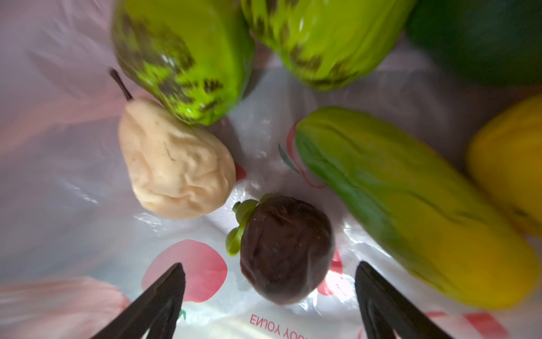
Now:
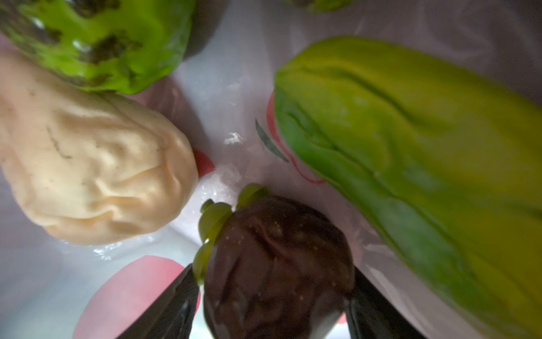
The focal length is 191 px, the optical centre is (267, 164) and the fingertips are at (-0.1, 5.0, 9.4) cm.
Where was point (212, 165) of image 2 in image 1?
[245, 173]
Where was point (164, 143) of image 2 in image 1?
[219, 156]
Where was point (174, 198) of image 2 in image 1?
[224, 191]
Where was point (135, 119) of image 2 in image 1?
[205, 140]
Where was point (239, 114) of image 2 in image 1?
[267, 140]
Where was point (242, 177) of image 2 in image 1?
[265, 182]
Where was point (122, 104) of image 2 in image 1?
[198, 131]
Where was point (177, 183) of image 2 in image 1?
[226, 182]
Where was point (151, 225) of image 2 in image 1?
[209, 206]
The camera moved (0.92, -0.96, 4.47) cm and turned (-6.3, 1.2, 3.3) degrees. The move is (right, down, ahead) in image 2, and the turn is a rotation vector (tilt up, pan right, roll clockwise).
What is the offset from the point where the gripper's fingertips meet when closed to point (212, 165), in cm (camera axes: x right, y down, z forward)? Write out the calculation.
In image 1: (245, 173)
Lens distortion: small
With the camera's turn undone = (245, 173) rotated by (6.3, -1.2, -3.3) degrees = (241, 153)
Disparity in x = 241 − 212 = 29 px
Pixels from centre = 241 − 267 = -26 px
Depth = (focal length × move right − pixels from centre × move ahead) ÷ disparity = (191 × 0.92 − (-26) × 4.47) ÷ 29 = (175.72 − (-116.22)) ÷ 29 = 291.94 ÷ 29 = 10.1 cm
Right of the camera = (x − centre x) × depth ÷ focal length = (212 − 267) × 10.1 ÷ 191 = -2.9 cm
Down from the camera = (y − centre y) × depth ÷ focal length = (165 − 164) × 10.1 ÷ 191 = 0.1 cm
From the fingertips = (right, down, depth) − fingertips = (-2.9, 0.1, 10.1) − (-0.1, 5.0, 9.4) = (-2.8, -4.9, 0.7) cm
Between the fingers? no
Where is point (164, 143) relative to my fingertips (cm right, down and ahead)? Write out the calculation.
In image 1: (219, 156)
Lens distortion: small
With the camera's turn undone = (219, 156) rotated by (6.3, -1.2, -3.3) degrees = (213, 138)
Disparity in x = 213 − 164 = 49 px
Pixels from centre = 213 − 267 = -54 px
Depth = (focal length × move right − pixels from centre × move ahead) ÷ disparity = (191 × 0.92 − (-54) × 4.47) ÷ 49 = (175.72 − (-241.38)) ÷ 49 = 417.1 ÷ 49 = 8.5 cm
Right of the camera = (x − centre x) × depth ÷ focal length = (164 − 267) × 8.5 ÷ 191 = -4.6 cm
Down from the camera = (y − centre y) × depth ÷ focal length = (143 − 164) × 8.5 ÷ 191 = -0.9 cm
From the fingertips = (right, down, depth) − fingertips = (-4.6, -0.9, 8.5) − (-0.1, 5.0, 9.4) = (-4.5, -5.9, -0.9) cm
Between the fingers? no
